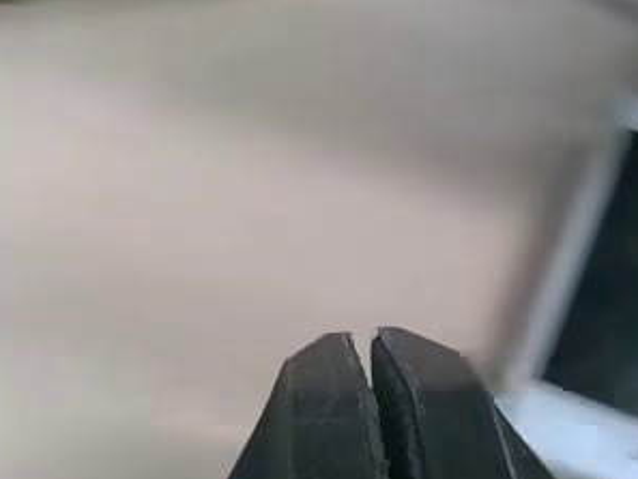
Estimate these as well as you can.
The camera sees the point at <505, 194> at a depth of 219 mm.
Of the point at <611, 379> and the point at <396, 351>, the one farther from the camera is the point at <611, 379>.
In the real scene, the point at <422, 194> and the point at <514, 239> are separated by 25 mm, point to point.
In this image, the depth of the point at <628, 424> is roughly 161 mm.
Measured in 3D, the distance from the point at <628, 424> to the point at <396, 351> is 97 mm.
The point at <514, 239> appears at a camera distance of 206 mm.
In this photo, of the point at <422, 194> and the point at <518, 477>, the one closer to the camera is the point at <518, 477>.
